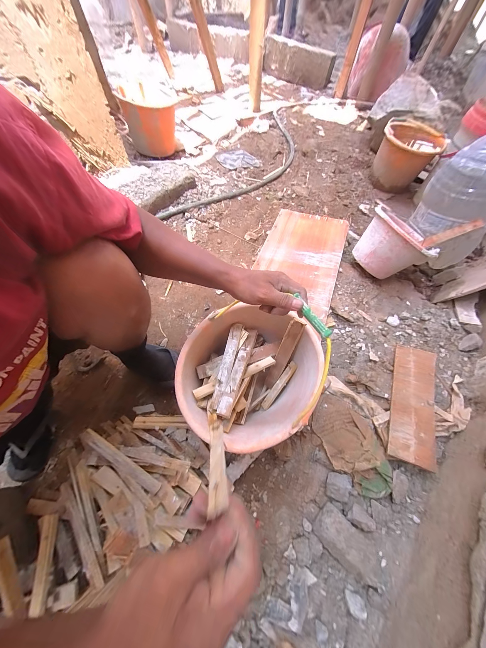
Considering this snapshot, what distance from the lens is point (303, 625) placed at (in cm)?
39.9

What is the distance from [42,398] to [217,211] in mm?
1005

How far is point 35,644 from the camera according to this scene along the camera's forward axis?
0.16 m

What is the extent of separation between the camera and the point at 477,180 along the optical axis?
0.65 m

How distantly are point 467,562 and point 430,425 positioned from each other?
24.4cm

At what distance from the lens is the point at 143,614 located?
0.462 feet

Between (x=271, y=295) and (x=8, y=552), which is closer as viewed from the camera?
(x=271, y=295)

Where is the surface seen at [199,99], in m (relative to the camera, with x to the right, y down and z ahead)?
(-0.378, -1.945, 1.818)

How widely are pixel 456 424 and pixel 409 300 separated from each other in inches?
17.87

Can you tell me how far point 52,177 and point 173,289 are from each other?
26.06 inches

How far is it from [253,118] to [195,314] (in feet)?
5.58

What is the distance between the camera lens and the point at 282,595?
0.43 meters

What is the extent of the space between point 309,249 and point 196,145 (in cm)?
121.5

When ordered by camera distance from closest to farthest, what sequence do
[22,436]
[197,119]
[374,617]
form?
[374,617], [22,436], [197,119]

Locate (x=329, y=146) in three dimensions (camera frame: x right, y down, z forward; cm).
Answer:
(58.4, -120.6, 141.9)

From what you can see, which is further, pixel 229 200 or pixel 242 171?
pixel 242 171

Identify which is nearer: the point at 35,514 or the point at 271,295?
the point at 271,295

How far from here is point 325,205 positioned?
1.09 m

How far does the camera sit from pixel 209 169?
1.25 meters

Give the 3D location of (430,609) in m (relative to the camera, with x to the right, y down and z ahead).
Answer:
(0.312, 0.475, 0.349)

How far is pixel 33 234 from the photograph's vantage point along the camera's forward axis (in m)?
0.18

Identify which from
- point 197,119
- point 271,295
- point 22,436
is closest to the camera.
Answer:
point 271,295

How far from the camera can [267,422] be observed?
0.48m
